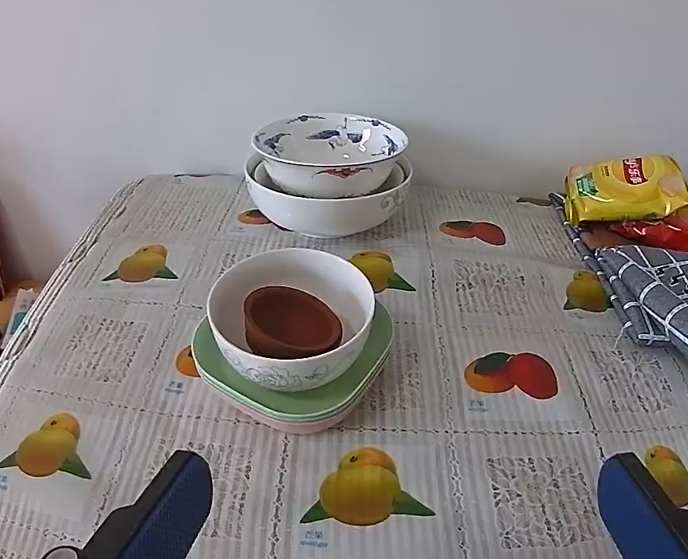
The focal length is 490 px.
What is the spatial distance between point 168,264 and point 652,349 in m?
0.519

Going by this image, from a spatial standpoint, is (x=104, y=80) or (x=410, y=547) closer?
(x=410, y=547)

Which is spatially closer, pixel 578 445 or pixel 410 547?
pixel 410 547

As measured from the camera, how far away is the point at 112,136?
66.3cm

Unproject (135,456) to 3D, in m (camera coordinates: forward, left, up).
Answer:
(0.325, 0.159, -0.126)

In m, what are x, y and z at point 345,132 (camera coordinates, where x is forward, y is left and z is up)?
(0.630, 0.001, 0.194)

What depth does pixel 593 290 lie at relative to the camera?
0.501 m

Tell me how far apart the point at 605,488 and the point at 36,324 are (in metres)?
0.504

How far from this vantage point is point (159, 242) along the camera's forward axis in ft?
1.786

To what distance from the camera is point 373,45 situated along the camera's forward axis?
23.59 inches

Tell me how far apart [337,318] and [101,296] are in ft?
0.874

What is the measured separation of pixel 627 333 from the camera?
17.62 inches

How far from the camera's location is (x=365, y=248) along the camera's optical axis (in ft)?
1.783

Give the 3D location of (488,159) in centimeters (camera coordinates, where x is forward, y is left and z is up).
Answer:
(68.1, -20.6, 17.7)

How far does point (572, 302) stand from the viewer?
1.605ft

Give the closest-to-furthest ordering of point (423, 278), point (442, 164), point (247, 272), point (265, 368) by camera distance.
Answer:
1. point (265, 368)
2. point (247, 272)
3. point (423, 278)
4. point (442, 164)

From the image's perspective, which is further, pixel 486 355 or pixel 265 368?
pixel 486 355

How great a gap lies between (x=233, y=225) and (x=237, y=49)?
0.246 metres

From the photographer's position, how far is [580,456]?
33.3 cm

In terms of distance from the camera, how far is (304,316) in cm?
36.5

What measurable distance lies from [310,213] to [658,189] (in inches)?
17.27

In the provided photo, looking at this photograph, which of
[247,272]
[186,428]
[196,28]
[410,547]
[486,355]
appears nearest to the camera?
[410,547]

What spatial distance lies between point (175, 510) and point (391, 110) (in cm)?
63.0
